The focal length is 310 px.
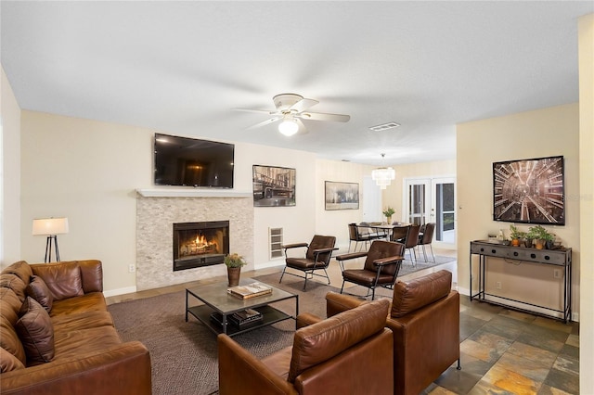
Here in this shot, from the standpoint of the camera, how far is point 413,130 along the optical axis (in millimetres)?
4969

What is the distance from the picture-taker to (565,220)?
3.61 metres

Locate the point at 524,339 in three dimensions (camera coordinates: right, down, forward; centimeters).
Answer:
(230, 144, 308)

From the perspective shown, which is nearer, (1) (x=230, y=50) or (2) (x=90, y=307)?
(1) (x=230, y=50)

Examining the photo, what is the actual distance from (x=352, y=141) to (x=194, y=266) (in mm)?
3680

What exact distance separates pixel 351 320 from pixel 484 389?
4.90 feet

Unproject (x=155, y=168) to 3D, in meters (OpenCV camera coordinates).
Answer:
(-2.26, -0.47, 4.87)

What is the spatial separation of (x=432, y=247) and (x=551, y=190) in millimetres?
5343

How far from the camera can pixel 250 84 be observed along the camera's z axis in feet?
10.0

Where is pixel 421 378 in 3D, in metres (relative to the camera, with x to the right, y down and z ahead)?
(0.85, 1.23, 2.07)

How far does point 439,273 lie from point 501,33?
5.81ft

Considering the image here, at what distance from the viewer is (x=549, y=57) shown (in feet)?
8.11

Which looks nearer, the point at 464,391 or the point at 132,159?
the point at 464,391

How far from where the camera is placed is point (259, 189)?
6.22 m

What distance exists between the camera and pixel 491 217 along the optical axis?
4266mm

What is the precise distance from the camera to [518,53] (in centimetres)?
240

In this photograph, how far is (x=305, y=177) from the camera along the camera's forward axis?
7.07 meters

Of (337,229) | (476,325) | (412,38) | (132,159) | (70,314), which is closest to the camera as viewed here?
(412,38)

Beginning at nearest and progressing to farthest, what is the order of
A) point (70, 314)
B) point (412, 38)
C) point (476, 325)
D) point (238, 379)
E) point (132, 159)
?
point (238, 379) < point (412, 38) < point (70, 314) < point (476, 325) < point (132, 159)

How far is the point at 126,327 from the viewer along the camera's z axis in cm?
337

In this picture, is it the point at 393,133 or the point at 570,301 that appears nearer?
the point at 570,301

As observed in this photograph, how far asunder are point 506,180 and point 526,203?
38 cm

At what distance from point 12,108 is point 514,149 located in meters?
5.97
